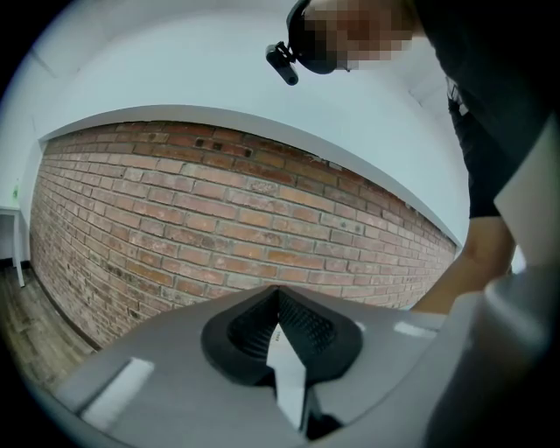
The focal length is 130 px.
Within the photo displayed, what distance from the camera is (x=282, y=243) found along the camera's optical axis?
1.490 feet

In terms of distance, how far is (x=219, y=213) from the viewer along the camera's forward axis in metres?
0.409

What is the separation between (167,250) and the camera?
36.2 centimetres

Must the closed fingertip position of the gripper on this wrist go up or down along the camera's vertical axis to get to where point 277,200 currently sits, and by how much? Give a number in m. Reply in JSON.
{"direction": "up", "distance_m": 0.134}

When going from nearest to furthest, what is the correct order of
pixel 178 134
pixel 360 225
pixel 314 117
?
pixel 314 117 < pixel 178 134 < pixel 360 225

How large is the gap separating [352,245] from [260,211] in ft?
1.339

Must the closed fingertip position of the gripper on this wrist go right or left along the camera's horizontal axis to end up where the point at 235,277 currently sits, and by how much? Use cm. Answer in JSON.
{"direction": "left", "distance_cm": 16.0}

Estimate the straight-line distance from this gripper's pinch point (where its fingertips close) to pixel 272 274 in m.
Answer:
0.356

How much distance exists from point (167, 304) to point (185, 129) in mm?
665

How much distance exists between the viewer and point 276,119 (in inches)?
12.39

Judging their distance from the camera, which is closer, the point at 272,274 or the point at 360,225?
the point at 272,274

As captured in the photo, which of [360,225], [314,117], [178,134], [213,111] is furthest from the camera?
[360,225]

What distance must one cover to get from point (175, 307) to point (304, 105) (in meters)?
0.822

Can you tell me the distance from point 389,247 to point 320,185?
52.4 cm

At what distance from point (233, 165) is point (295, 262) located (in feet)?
1.336

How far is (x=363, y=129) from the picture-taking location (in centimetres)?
38.9

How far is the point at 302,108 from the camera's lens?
0.333 m

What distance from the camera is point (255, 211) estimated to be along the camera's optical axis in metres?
0.436

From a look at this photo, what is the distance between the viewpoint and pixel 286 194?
46.2 cm

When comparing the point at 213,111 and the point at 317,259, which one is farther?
the point at 317,259

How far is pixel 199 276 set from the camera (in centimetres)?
38.5

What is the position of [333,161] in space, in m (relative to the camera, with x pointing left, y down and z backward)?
(-0.200, -0.238, -0.455)

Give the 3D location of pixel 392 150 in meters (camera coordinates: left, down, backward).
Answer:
(-0.483, -0.318, -0.429)

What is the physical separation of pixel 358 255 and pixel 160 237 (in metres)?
0.780

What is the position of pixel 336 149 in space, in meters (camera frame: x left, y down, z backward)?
(-0.180, -0.244, -0.378)

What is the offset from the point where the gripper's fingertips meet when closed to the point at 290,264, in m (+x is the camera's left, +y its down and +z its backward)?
(-0.027, 0.092, -0.349)

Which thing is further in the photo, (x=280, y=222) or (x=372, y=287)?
(x=372, y=287)
